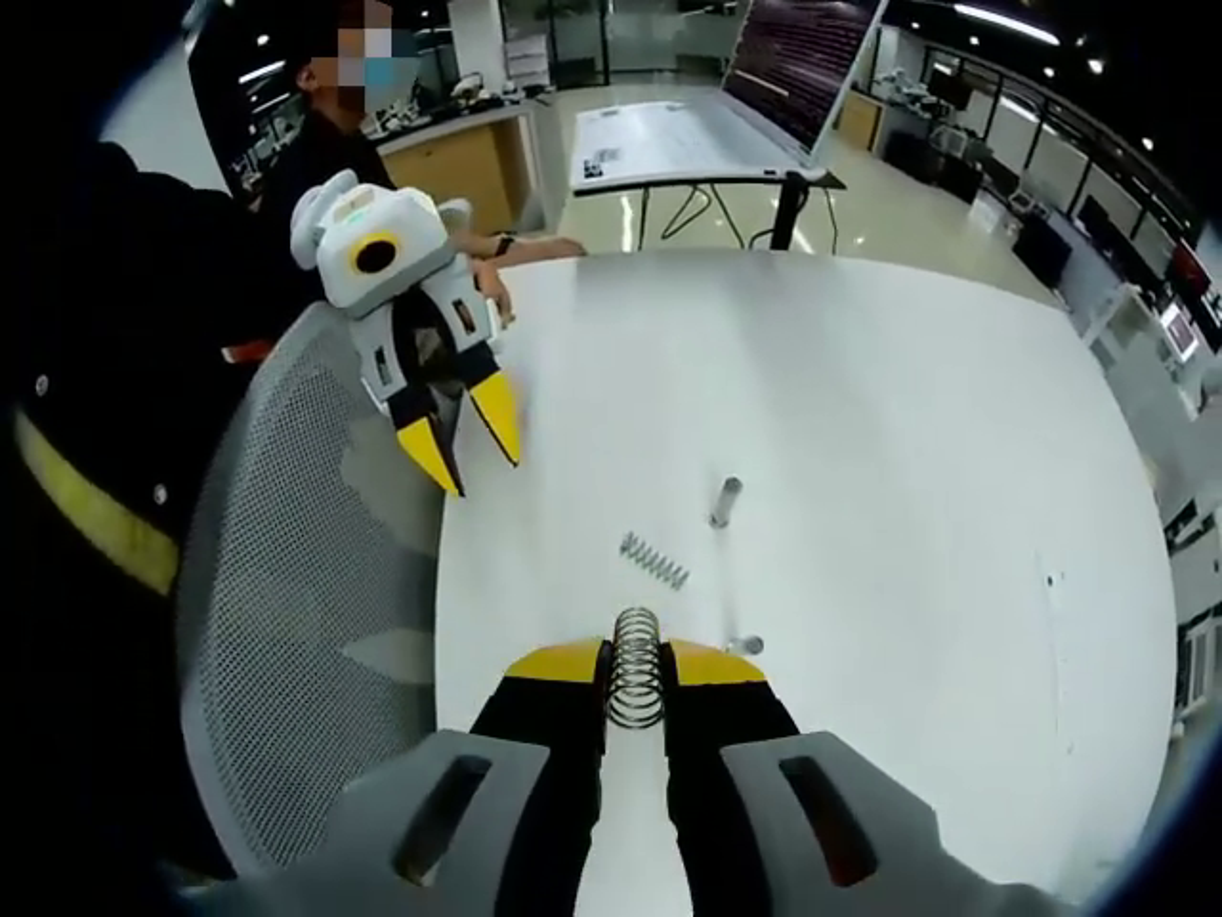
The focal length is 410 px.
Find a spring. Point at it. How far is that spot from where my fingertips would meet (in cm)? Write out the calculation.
Where the fingertips would meet: pixel (637, 652), depth ≈ 12.5 cm
Spring: pixel (634, 549), depth ≈ 28.7 cm
Ahead = object depth - fingertip depth = 28.7 - 12.5 = 16.2 cm
Right of the fingertips ≈ 0.2 cm
Down from the fingertips ≈ -0.3 cm
Distance = sqrt(ahead^2 + right^2 + down^2) = sqrt(16.2^2 + 0.2^2 + (-0.3)^2) = 16.2 cm
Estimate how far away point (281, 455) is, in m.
0.207
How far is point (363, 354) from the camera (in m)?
0.197
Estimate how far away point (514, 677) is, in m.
0.084
